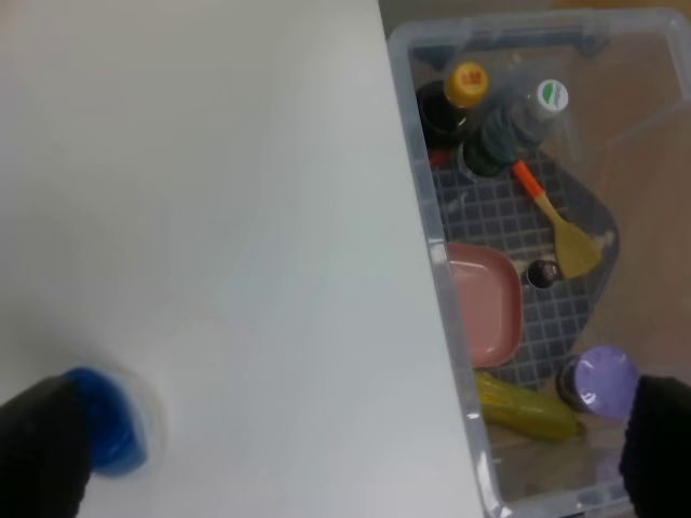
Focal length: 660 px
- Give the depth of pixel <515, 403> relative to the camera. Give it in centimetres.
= 71.2
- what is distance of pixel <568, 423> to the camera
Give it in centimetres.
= 72.3
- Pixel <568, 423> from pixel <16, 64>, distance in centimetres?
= 62.5
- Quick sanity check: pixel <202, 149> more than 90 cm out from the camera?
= Nope.
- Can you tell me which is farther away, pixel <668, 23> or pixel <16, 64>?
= pixel <668, 23>
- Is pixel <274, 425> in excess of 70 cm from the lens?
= Nope.
